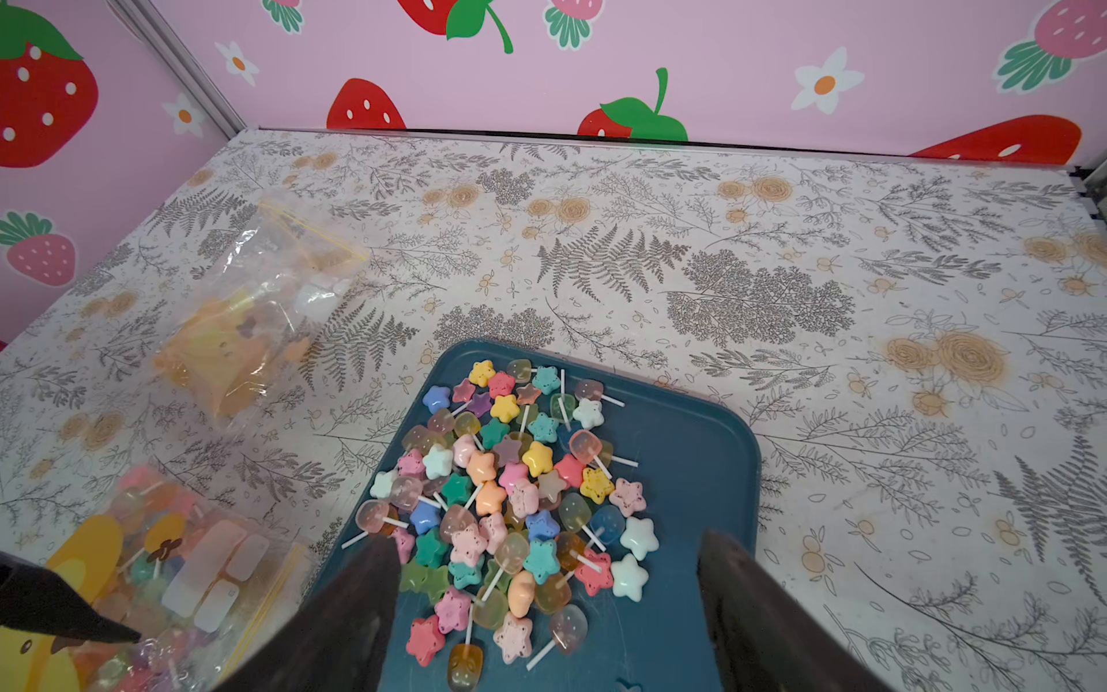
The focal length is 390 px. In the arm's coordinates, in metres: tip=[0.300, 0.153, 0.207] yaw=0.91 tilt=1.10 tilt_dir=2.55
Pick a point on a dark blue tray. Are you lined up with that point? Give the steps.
Dark blue tray: at (693, 445)
Spot straight below the gripper: (589, 612)
Error right in the picture ≈ 0.084 m
Error up in the picture ≈ 0.098 m
Picture right, in the arm's axes = (cos(yaw), sin(yaw)) = (cos(0.91), sin(0.91)) = (0.614, 0.790)
Picture up, in the arm's axes = (-sin(yaw), cos(yaw)) = (-0.790, 0.614)
Move = error right × picture right + error up × picture up = 0.084 × (0.614, 0.790) + 0.098 × (-0.790, 0.614) = (-0.026, 0.127) m
New position = tip + move = (0.300, 0.153) + (-0.026, 0.127) = (0.274, 0.280) m
Length of the move = √((-0.026)² + 0.127²) = 0.130 m
Lined up (within 0.02 m)? 0.130 ≥ 0.02, so no
